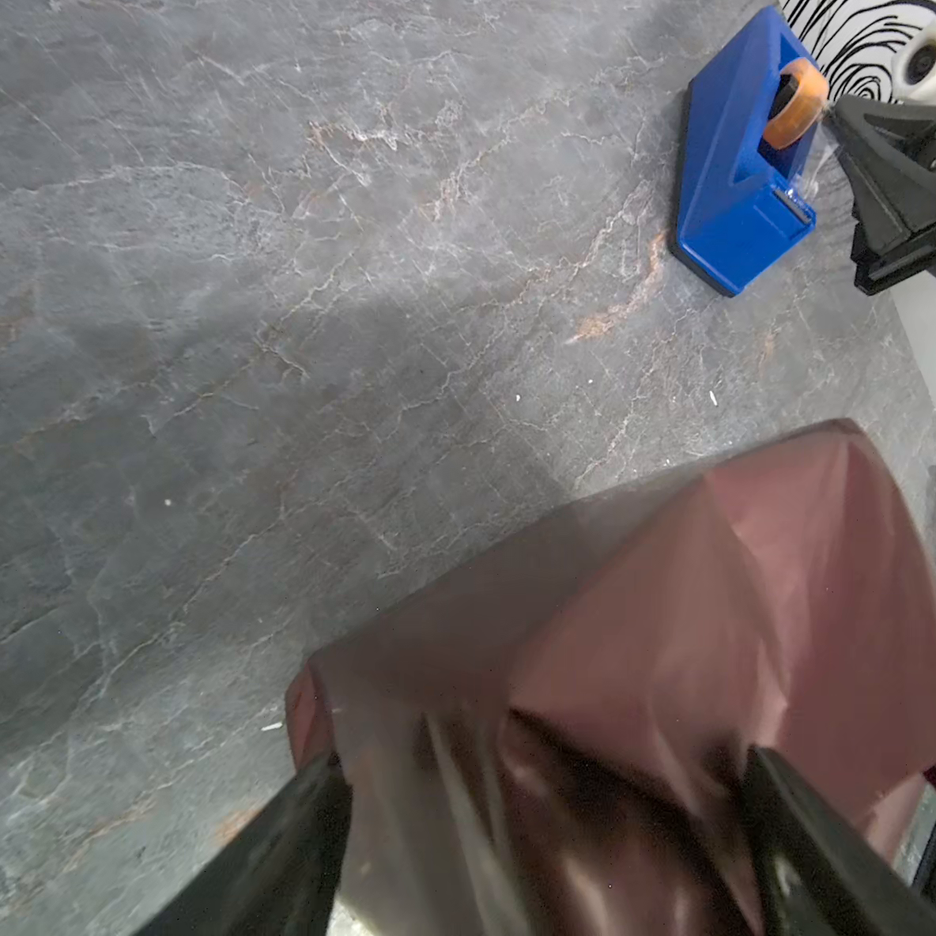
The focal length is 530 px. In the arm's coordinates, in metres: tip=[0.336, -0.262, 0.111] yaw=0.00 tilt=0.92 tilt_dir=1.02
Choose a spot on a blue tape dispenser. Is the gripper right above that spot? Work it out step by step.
Blue tape dispenser: pixel (727, 192)
Spot straight below the gripper: (546, 767)
Error right in the image ≈ 0.172 m
Error up in the image ≈ 0.248 m
Image right, in the arm's axes = (cos(yaw), sin(yaw)) = (cos(0.00), sin(0.00)) = (1.000, 0.000)
Image up, in the arm's axes = (-sin(yaw), cos(yaw)) = (0.000, 1.000)
Move = error right · image right + error up · image up = 0.172 · (1.000, 0.000) + 0.248 · (0.000, 1.000) = (0.172, 0.248) m
New position = tip + move = (0.336, -0.262) + (0.172, 0.248) = (0.508, -0.014) m
Distance to move = √(0.172² + 0.248²) = 0.302 m
Lined up (within 0.02 m)? 0.302 ≥ 0.02, so no
